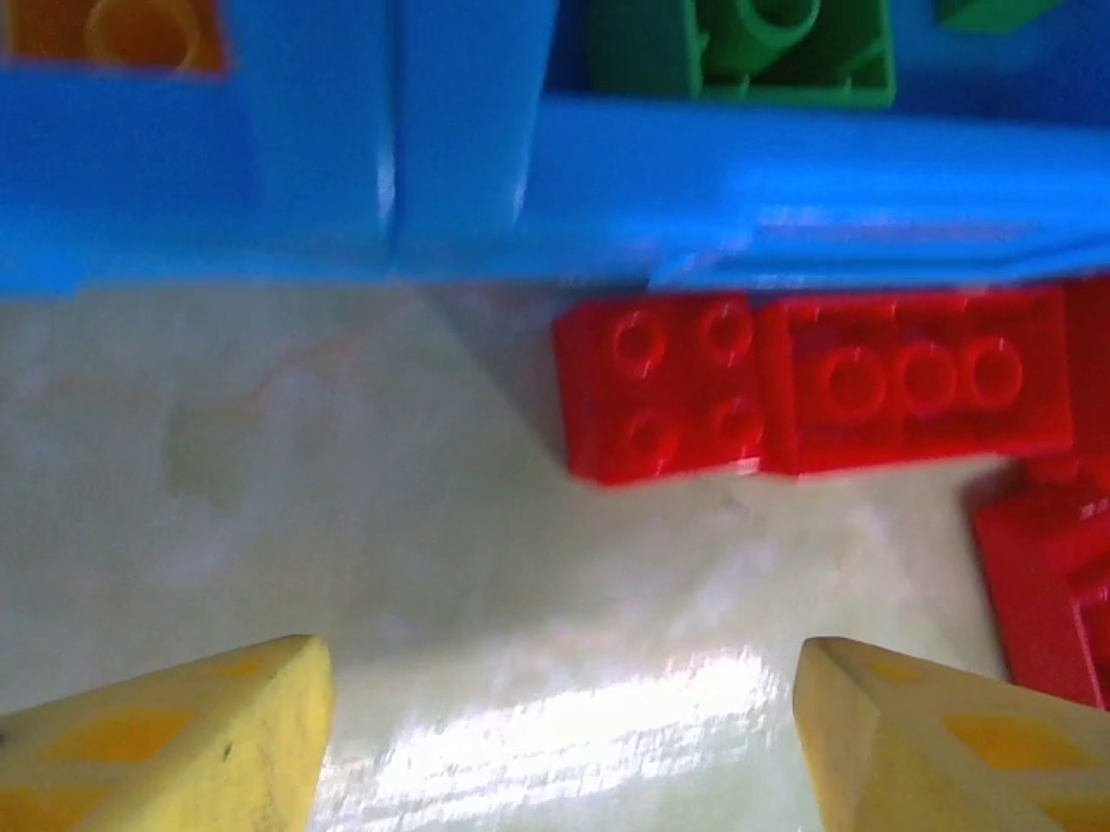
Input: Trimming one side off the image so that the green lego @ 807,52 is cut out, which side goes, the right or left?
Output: right
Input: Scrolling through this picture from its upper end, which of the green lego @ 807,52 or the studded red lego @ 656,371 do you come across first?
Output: the green lego
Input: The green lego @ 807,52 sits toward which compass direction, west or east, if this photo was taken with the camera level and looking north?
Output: east
